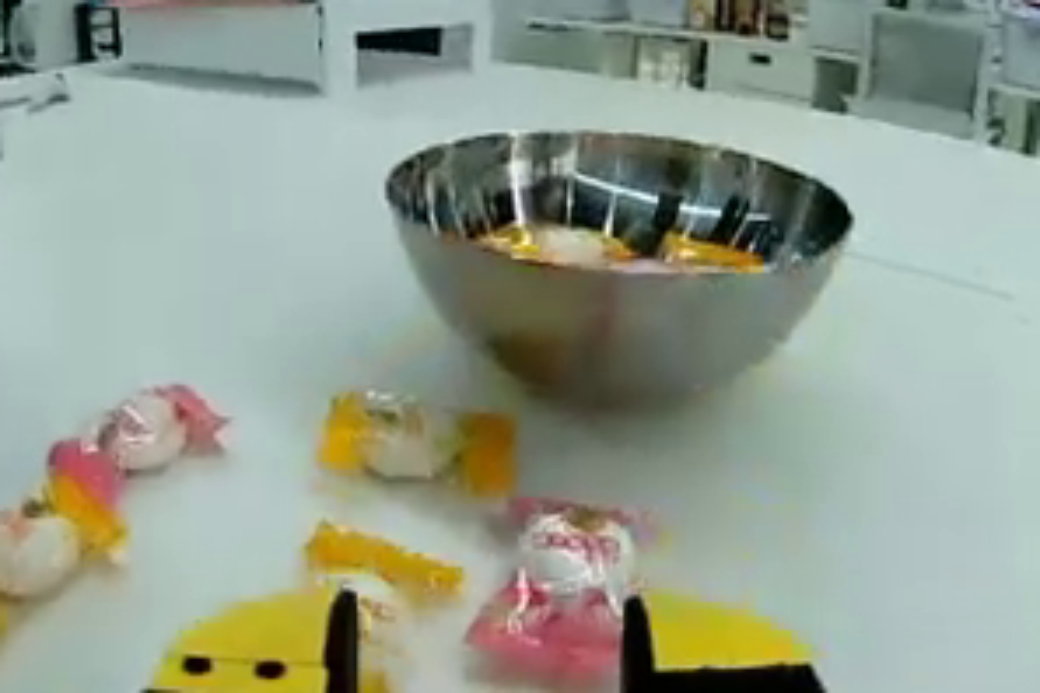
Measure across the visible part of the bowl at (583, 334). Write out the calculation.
Physical span ≈ 15.1 cm
Edges: (414, 269), (831, 269)
Apparent span = 831 - 414 = 417 px
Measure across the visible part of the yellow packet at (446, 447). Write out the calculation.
Physical span ≈ 7.1 cm
Edges: (326, 426), (513, 459)
Apparent span = √((513 - 326)² + (459 - 426)²) = 190 px
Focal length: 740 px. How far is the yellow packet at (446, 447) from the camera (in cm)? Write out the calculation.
Depth = focal length × physical span / apparent span = 740 × 7.1 / 190 = 27.7 cm
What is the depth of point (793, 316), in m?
0.256
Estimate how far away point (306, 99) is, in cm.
100.8
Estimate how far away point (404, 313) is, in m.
0.396
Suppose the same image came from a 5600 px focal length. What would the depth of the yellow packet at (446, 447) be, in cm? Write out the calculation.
Depth = focal length × physical span / apparent span = 5600 × 7.1 / 190 = 209.3 cm
